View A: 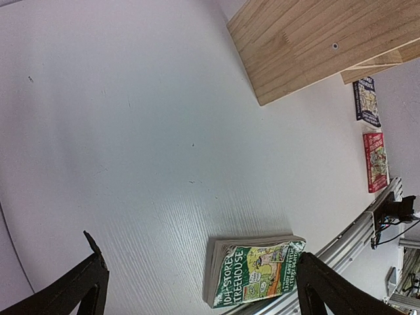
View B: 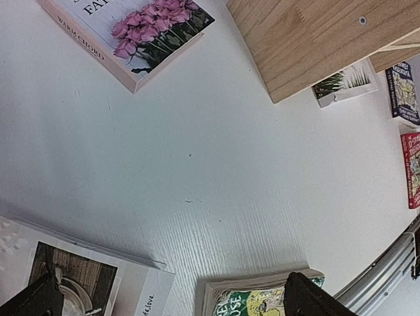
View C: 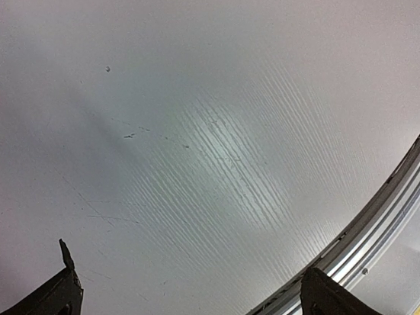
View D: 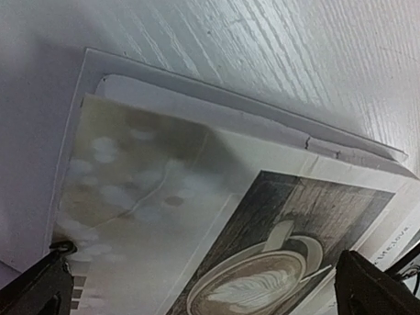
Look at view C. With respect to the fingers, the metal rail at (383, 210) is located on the right.
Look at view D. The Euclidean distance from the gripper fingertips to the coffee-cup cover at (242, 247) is 3.3 cm.
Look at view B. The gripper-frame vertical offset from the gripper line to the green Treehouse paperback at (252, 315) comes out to 25.1 cm down.
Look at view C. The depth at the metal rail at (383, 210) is 32.0 cm.
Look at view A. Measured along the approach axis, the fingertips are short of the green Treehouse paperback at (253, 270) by 17.7 cm.
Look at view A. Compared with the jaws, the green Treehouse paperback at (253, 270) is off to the right.
